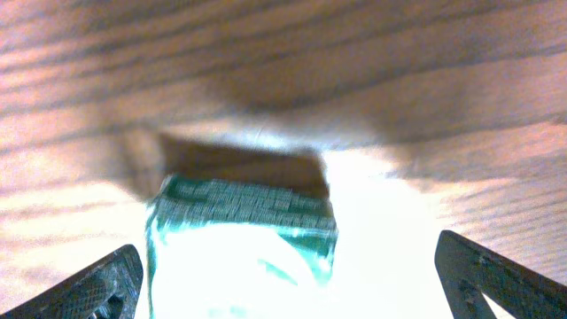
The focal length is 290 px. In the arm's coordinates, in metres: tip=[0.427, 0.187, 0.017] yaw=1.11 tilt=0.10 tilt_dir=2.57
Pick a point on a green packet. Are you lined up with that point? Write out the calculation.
Green packet: pixel (241, 237)
Where the gripper would land: (280, 263)
Error right in the picture ≈ -0.012 m
Error up in the picture ≈ 0.013 m
Picture right, in the arm's axes = (cos(yaw), sin(yaw)) = (cos(1.11), sin(1.11)) = (0.445, 0.896)
Picture up, in the arm's axes = (-sin(yaw), cos(yaw)) = (-0.896, 0.445)
Move = error right · picture right + error up · picture up = -0.012 · (0.445, 0.896) + 0.013 · (-0.896, 0.445) = (-0.017, -0.005) m
Target = tip + move = (0.427, 0.187) + (-0.017, -0.005) = (0.410, 0.182) m
Distance to move = √((-0.017)² + (-0.005)²) = 0.018 m
Lined up (within 0.02 m)? 0.018 < 0.02, so yes
